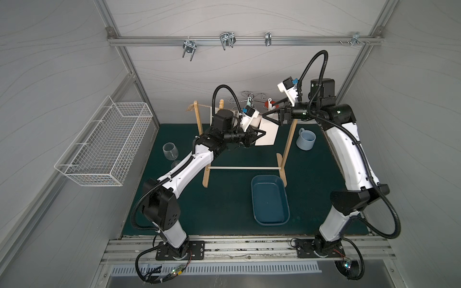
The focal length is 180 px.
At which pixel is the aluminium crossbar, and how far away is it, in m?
(357, 39), 0.783 m
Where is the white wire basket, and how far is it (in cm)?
(107, 154), 69.0 cm
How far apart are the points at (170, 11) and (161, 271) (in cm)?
107.7
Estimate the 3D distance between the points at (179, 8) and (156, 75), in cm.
36.5
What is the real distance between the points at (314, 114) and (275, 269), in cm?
63.4
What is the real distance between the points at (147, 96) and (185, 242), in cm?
84.3
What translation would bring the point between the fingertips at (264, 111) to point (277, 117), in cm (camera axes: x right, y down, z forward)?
3.2, 3.4, -7.4
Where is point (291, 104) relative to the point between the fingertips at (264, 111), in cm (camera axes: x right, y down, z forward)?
7.7, -0.8, -7.8
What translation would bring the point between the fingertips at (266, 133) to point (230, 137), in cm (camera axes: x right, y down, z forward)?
-14.3, 1.7, -7.0
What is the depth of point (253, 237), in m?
0.80
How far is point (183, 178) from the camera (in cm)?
48.0
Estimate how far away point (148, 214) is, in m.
0.47
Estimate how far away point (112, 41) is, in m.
0.78
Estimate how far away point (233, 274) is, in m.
0.70
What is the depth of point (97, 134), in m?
0.68
